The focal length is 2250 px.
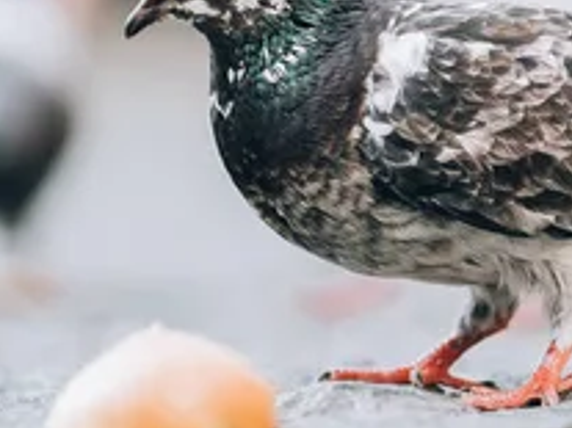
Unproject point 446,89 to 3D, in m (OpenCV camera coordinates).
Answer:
(0.28, -0.22, 3.88)

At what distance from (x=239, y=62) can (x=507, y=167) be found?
20.1 inches

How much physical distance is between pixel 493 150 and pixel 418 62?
20 cm

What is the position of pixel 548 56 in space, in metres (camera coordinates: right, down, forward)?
(0.46, -0.28, 3.95)

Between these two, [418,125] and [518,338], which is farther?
[518,338]

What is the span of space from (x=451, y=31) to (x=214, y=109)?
451 millimetres

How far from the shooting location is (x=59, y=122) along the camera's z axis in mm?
6880

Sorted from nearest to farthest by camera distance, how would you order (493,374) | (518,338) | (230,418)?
(230,418)
(493,374)
(518,338)

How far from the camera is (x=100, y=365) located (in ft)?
12.4

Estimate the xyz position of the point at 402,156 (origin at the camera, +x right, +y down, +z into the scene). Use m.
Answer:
(0.20, -0.10, 3.83)

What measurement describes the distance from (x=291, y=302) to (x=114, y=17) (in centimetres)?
893

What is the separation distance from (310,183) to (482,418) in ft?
1.68

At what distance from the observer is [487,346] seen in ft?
18.1

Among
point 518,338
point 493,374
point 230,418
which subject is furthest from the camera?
point 518,338

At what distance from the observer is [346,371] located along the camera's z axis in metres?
4.34

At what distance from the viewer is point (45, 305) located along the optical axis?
22.0 feet

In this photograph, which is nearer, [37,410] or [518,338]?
[37,410]

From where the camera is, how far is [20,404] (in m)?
4.36

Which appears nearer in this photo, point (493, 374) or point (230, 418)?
point (230, 418)

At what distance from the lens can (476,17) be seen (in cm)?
398

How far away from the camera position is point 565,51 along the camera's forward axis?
3964 mm

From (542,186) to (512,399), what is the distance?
396 millimetres

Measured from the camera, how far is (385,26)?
13.2 feet
